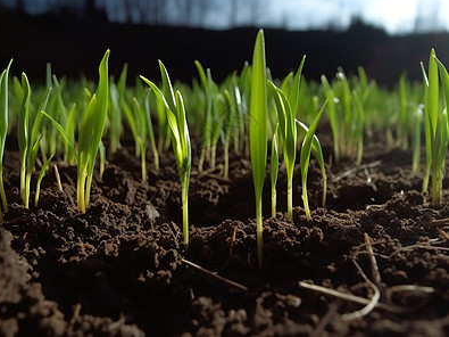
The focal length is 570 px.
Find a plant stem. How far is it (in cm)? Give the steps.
Position in the image: (259, 231)
Edges: (259, 198), (259, 269)
Apparent size = 269 - 198 = 71 px
True size ≈ 3.0 cm
Depth = focal length × true size / apparent size = 570 × 3.0 / 71 = 24.1 cm
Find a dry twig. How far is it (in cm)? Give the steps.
Position in the image: (215, 274)
Edges: (181, 259), (247, 289)
Apparent size = √((247 - 181)² + (289 - 259)²) = 72 px
True size ≈ 3.0 cm
Depth = focal length × true size / apparent size = 570 × 3.0 / 72 = 23.8 cm
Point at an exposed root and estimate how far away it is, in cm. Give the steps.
Position in the image: (356, 170)
Edges: (333, 179), (382, 162)
Apparent size = √((382 - 333)² + (179 - 162)²) = 52 px
True size ≈ 3.6 cm
Depth = focal length × true size / apparent size = 570 × 3.6 / 52 = 39.5 cm
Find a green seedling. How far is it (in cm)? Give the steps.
Position in the image: (258, 130)
Edges: (260, 30), (260, 266)
Apparent size = 266 - 30 = 236 px
True size ≈ 9.4 cm
Depth = focal length × true size / apparent size = 570 × 9.4 / 236 = 22.7 cm
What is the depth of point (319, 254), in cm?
24.4
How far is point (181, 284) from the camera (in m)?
0.24
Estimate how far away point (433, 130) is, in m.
0.30
